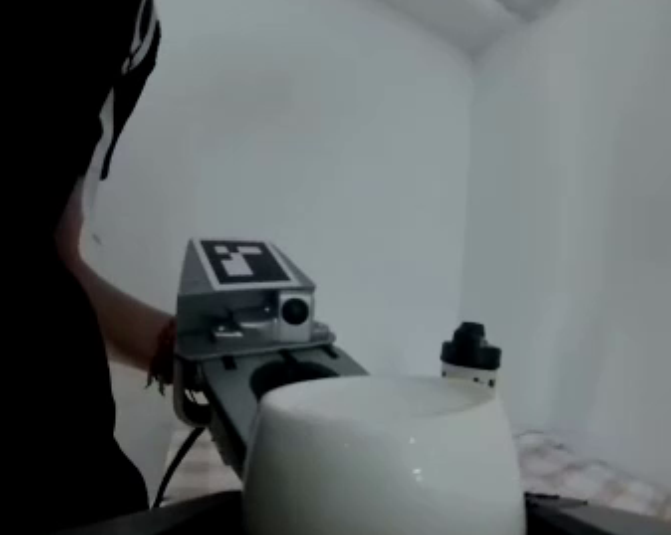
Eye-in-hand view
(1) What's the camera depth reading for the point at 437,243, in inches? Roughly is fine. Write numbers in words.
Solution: thirty-one inches
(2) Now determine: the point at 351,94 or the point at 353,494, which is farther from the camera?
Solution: the point at 351,94
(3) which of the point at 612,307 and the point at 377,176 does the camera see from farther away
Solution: the point at 377,176
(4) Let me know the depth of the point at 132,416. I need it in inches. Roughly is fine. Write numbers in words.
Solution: twenty-one inches
